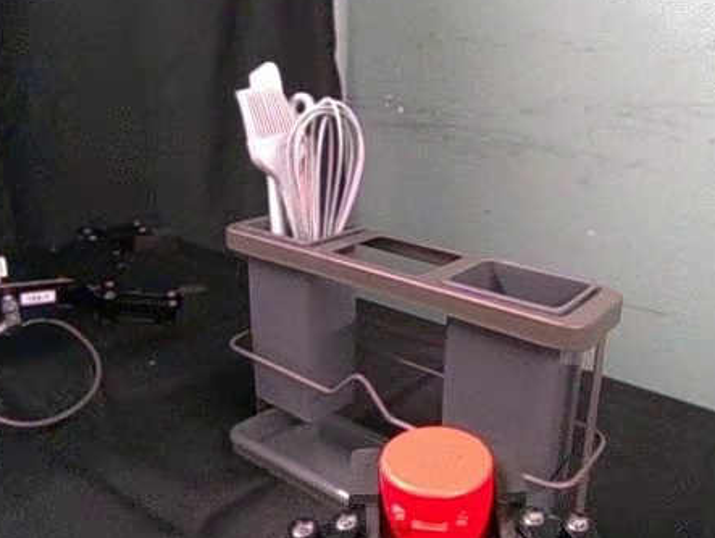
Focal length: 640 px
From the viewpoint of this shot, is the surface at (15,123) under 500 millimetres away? Nope
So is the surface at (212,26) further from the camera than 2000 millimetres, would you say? Nope
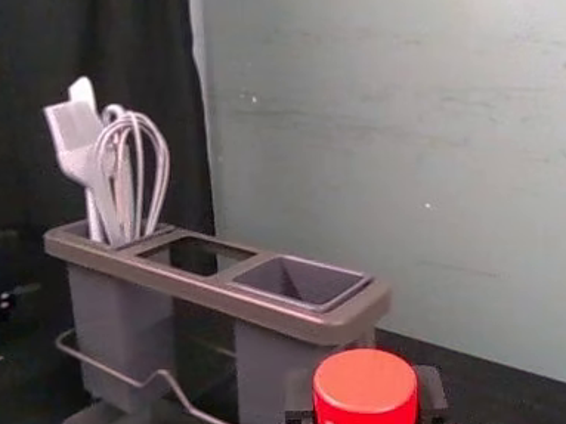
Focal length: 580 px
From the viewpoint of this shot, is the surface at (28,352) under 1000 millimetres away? Yep
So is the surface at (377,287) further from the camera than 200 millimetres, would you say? Yep
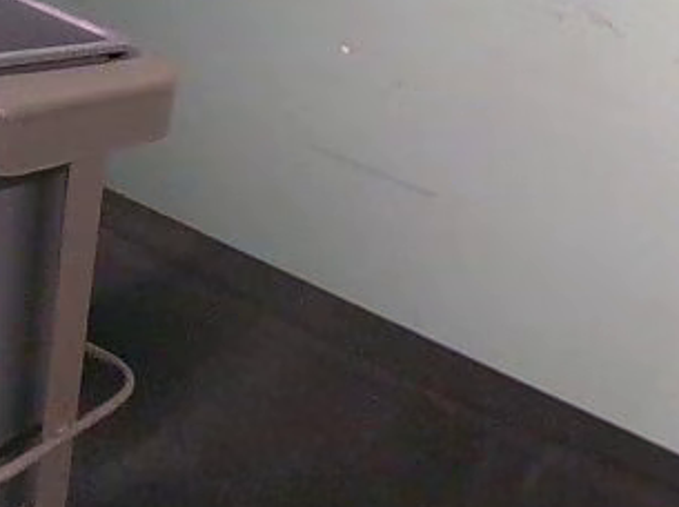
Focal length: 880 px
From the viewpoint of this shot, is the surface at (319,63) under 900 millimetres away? Yep
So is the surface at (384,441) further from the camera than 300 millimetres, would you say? Yep
